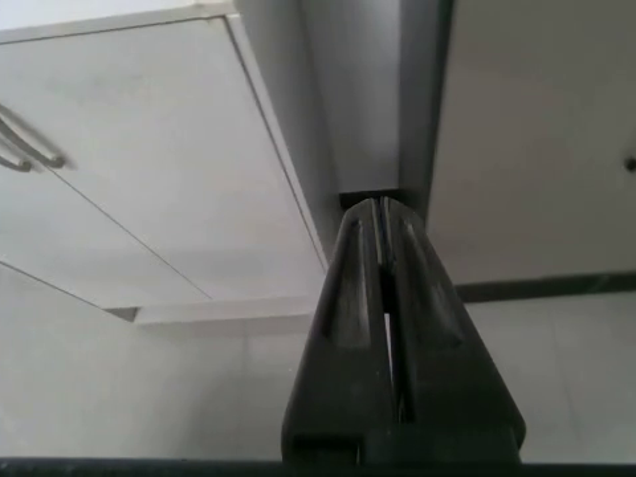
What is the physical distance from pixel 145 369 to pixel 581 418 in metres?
1.071

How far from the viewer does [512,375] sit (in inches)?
40.07

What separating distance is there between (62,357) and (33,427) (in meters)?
0.172

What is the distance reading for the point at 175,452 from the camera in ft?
3.449

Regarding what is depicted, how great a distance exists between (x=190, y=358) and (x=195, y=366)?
0.082ft

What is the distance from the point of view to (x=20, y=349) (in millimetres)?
1198

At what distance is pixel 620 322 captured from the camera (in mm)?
1032

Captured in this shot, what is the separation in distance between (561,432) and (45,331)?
1329 mm

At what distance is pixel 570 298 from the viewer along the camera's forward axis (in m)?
1.064

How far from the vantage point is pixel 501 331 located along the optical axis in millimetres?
1059

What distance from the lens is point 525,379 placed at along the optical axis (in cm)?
101.7

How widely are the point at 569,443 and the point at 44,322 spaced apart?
136.4cm

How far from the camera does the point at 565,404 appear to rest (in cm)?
99.2

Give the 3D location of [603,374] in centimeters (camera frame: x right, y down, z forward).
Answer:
(68.9, 32.9, 100.2)

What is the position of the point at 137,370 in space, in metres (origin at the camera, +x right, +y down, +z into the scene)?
(-0.459, 0.335, 1.135)

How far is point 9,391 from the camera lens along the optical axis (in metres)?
1.160

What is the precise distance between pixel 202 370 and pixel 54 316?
0.449 metres

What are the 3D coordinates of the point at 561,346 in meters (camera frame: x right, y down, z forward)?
(0.599, 0.267, 1.033)
